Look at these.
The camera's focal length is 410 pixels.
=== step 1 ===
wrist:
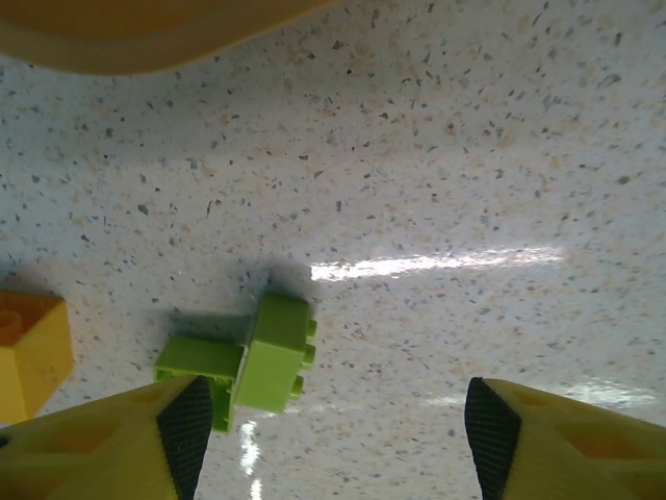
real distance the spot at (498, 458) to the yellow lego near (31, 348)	16.1 centimeters
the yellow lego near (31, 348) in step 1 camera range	15.0 centimeters
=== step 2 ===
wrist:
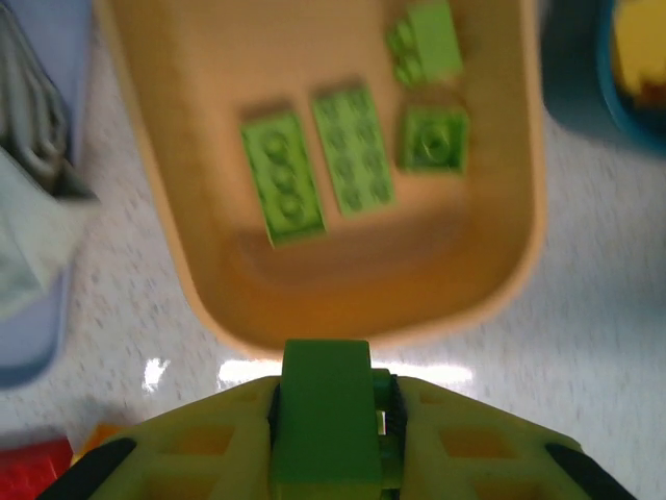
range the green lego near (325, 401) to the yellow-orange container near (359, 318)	12.9 centimeters
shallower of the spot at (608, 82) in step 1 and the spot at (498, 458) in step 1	the spot at (498, 458) in step 1
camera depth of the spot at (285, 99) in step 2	21.3 centimeters
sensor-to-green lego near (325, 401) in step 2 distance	8.1 centimeters
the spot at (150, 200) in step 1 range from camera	14.9 centimeters
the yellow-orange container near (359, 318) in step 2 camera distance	21.0 centimeters
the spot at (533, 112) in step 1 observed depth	13.6 centimeters
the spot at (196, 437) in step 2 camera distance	6.9 centimeters
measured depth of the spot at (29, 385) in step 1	15.2 centimeters
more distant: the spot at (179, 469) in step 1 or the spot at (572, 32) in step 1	the spot at (572, 32) in step 1
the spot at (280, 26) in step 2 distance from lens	20.5 centimeters
